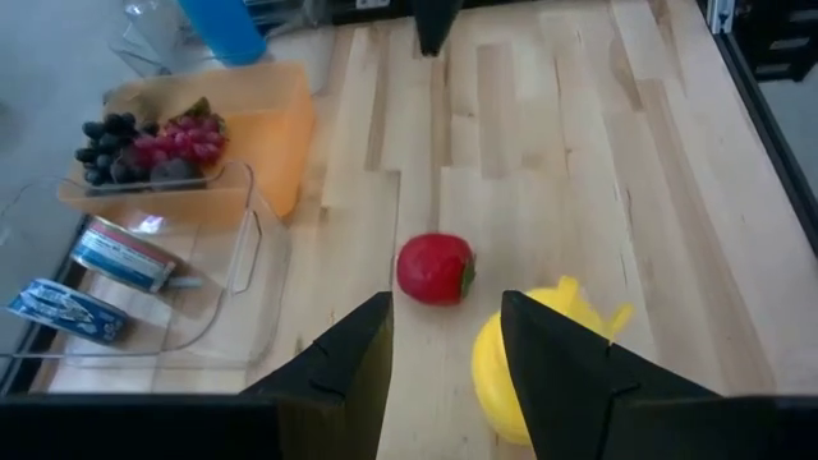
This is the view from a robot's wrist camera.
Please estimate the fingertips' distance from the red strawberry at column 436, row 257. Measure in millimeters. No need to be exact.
230
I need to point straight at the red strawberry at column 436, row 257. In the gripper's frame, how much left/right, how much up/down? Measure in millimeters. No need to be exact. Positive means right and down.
(9, 79)
